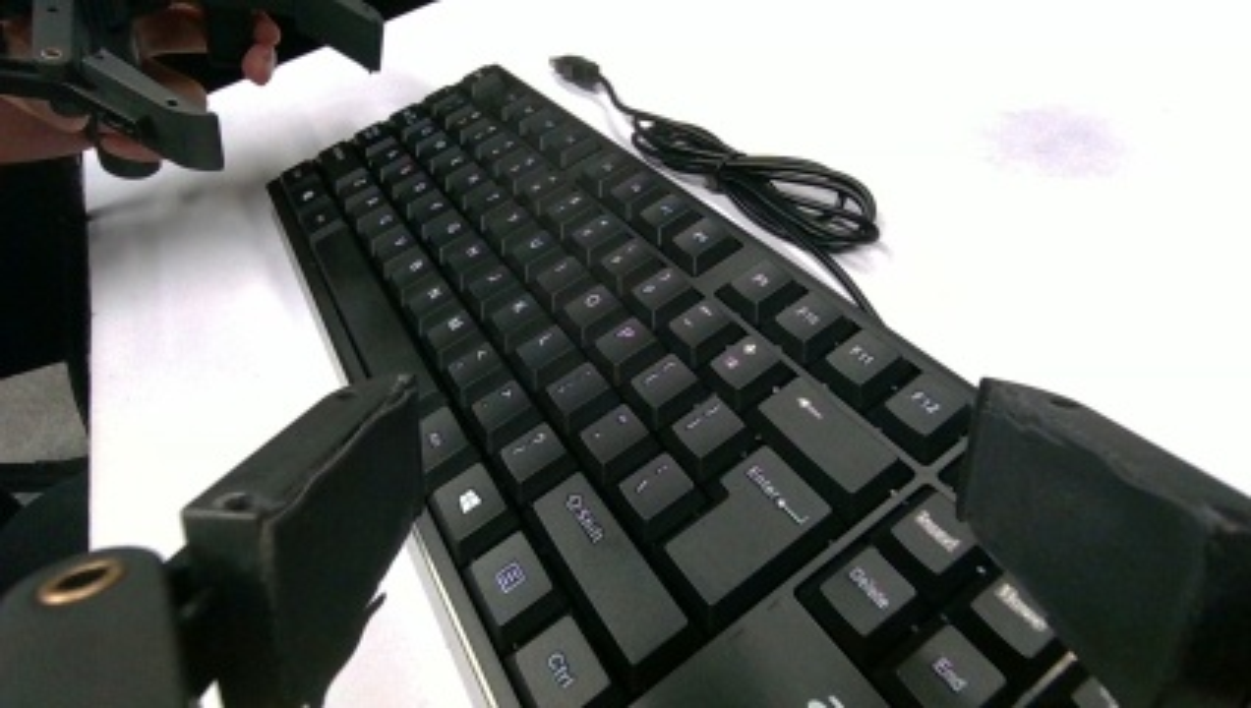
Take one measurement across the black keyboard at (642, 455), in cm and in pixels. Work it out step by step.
Physical size ≈ 12.8 cm
Edges: (431, 550), (902, 339)
Size in pixels = sqrt((902 - 431)^2 + (550 - 339)^2) = 516 px
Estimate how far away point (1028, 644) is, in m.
0.11
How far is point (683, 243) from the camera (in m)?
0.20
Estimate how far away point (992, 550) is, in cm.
8.7
